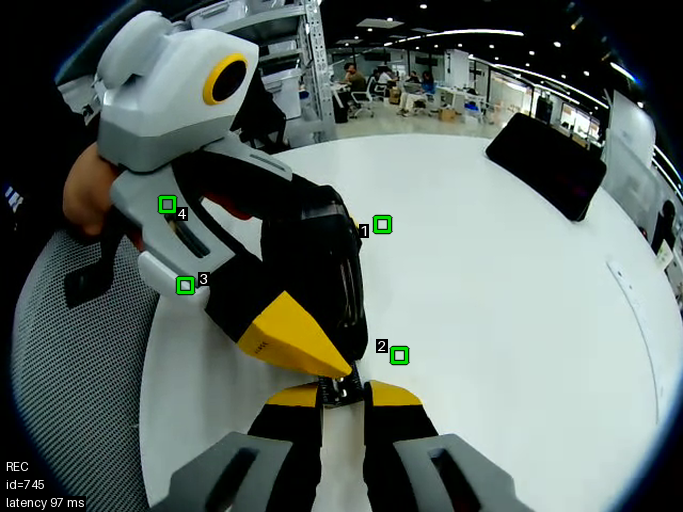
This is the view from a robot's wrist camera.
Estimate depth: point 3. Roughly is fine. 74 mm
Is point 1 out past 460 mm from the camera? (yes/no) no
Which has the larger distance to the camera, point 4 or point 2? point 2
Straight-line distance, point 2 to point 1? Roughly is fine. 137 mm
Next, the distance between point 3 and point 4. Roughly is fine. 43 mm
